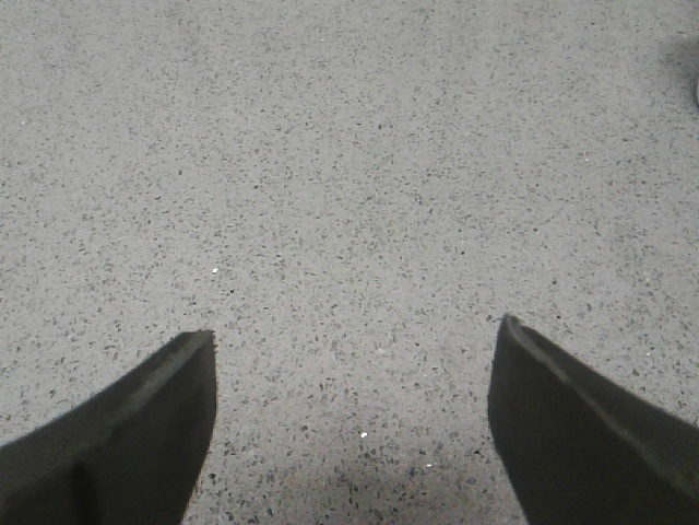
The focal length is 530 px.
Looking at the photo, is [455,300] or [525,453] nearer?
[525,453]

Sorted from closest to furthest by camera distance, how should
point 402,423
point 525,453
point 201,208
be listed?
point 525,453 < point 402,423 < point 201,208

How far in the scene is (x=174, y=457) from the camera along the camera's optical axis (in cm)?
9.2

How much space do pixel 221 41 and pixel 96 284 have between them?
0.207 metres

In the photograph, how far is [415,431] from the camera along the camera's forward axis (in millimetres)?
237

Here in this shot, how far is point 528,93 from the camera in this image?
0.356m

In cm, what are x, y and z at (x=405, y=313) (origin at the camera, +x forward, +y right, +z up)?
(26.9, 2.8, -3.8)

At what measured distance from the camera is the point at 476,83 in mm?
364

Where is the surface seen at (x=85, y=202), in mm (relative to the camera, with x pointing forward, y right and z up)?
(314, -154, 21)

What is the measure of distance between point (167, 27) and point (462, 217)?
0.887 feet

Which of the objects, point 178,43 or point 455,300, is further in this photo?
point 178,43

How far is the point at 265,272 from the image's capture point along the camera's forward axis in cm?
28.4

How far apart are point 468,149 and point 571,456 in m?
0.264

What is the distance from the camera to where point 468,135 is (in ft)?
1.104

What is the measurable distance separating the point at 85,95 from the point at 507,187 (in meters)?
0.284

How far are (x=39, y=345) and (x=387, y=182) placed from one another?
20.1 centimetres

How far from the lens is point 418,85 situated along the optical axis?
14.33 inches

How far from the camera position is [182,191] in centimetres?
31.7

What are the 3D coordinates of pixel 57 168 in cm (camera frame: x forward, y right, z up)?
(32.9, -17.9, 4.2)

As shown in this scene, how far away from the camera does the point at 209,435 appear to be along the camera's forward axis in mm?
108

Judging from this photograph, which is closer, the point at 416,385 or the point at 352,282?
the point at 416,385

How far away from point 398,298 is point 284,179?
10.3 centimetres

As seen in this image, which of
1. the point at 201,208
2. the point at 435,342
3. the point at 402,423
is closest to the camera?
the point at 402,423
